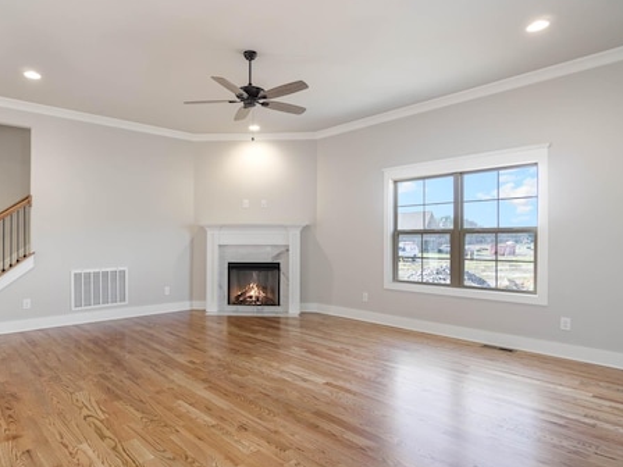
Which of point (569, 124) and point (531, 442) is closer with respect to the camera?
point (531, 442)

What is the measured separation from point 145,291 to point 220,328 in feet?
5.44

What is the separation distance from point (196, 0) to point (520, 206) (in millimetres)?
3922

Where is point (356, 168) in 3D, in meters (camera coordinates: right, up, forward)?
(0.64, 0.96, 6.05)

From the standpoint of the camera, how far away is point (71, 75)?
3.96m

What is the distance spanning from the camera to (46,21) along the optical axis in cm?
297

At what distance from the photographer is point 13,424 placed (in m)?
2.16

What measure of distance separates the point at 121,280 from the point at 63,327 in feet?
3.47

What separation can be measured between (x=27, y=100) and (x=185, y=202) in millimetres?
2590

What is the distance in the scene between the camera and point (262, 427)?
7.77 ft

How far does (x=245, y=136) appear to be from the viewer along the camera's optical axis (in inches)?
253

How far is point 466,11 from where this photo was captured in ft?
10.8

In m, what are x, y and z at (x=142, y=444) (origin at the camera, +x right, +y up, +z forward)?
(-0.99, -1.23, 2.06)

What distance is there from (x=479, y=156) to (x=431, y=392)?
2.98 meters

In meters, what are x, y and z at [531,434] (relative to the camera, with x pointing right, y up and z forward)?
(1.35, -1.26, 2.52)

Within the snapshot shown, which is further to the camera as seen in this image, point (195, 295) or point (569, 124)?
point (195, 295)

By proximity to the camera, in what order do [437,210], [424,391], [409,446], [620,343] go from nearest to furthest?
[409,446]
[424,391]
[620,343]
[437,210]

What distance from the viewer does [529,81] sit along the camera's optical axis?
4.57 m

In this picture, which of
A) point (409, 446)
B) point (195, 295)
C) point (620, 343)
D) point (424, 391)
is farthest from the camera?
point (195, 295)

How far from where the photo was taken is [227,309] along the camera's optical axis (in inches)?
240

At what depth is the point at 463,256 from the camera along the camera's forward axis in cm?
509

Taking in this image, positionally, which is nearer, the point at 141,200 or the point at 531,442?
the point at 531,442

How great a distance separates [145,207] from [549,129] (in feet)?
17.5
